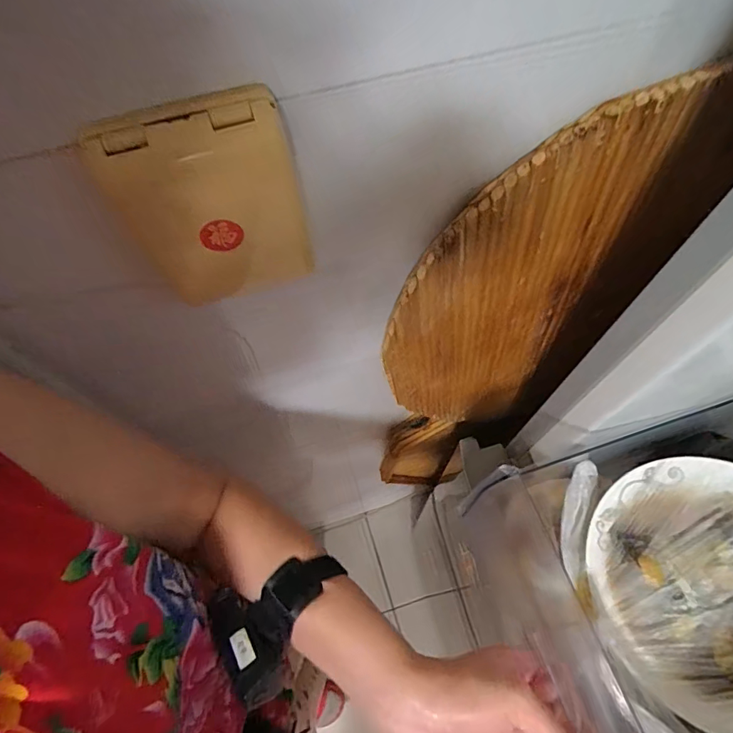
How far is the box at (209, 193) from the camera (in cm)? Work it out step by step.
Opposite edges: (91, 181), (288, 131)
True size: about 11.5 cm
Apparent size = sqrt((288 - 91)^2 + (181 - 131)^2) = 203 px
Focal length: about 450 px
Distance from the camera = focal length * true size / apparent size = 450 * 11.5 / 203 = 25.5 cm
